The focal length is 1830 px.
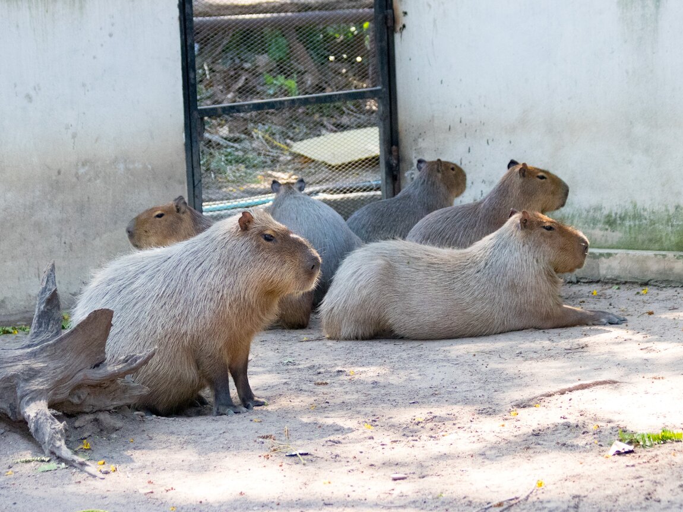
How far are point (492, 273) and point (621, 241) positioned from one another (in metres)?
2.56

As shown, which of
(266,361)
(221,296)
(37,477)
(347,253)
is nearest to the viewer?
(37,477)

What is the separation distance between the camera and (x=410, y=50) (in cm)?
1664

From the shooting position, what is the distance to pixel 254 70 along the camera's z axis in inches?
647

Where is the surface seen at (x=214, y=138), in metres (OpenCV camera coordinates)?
(-1.15, -1.06, 16.49)

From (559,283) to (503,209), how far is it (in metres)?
2.16

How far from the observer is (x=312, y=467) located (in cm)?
707

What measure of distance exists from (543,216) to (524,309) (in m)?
0.79

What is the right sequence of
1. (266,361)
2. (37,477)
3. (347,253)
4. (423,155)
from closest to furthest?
(37,477) → (266,361) → (347,253) → (423,155)

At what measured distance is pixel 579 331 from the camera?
1163 centimetres

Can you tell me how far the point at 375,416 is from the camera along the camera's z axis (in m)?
8.50

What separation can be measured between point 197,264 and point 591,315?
3729 mm

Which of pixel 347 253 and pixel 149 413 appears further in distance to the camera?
pixel 347 253

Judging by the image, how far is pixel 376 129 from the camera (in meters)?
17.1

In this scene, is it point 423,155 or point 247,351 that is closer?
point 247,351

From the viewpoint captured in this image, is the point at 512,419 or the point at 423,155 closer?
the point at 512,419

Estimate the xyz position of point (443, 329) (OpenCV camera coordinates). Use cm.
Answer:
(66, 48, 1181)

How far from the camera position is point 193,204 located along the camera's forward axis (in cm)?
1518

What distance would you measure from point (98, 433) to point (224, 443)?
0.61m

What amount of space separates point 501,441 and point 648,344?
310cm

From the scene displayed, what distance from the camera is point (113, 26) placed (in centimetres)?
1444

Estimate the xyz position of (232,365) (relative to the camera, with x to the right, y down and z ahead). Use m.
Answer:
(-0.54, 0.55, 9.10)

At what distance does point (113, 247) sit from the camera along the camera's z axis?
1466cm
